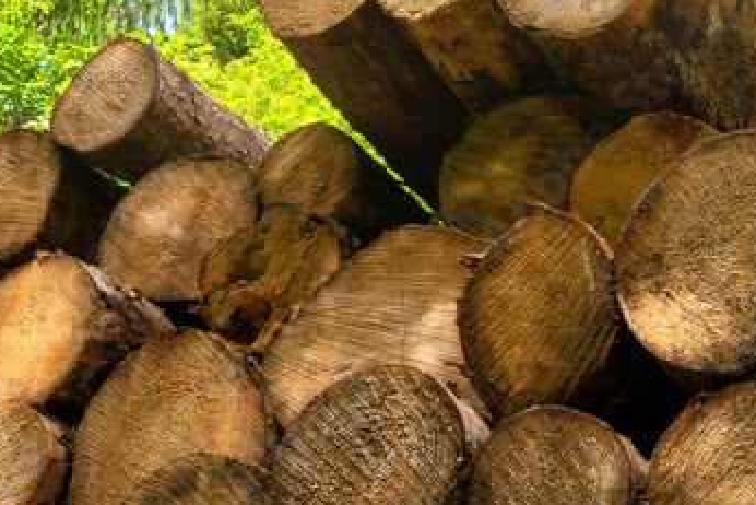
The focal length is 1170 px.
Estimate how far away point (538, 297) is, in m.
2.004
